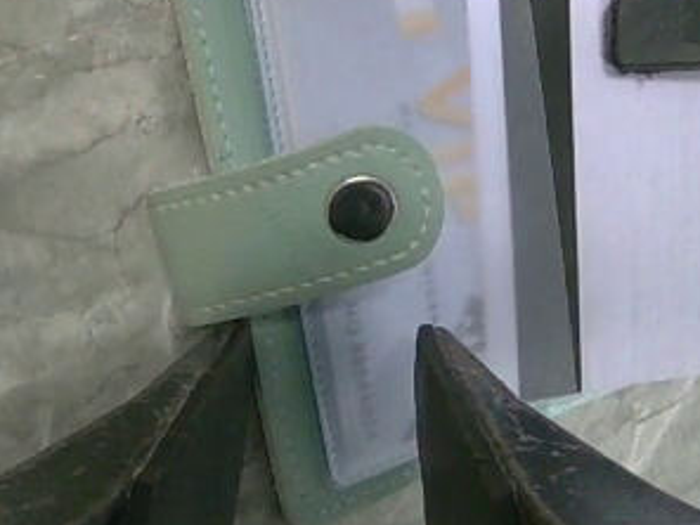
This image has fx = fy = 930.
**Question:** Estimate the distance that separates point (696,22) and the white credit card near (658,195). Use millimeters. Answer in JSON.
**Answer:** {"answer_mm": 32}

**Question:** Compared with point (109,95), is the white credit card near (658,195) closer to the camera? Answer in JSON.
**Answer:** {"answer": false}

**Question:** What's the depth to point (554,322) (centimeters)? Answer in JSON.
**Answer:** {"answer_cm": 17.3}

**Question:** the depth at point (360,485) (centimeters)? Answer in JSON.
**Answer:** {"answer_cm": 16.6}

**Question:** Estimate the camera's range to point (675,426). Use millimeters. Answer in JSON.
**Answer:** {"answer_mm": 207}

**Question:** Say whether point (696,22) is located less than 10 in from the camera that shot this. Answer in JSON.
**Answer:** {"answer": true}

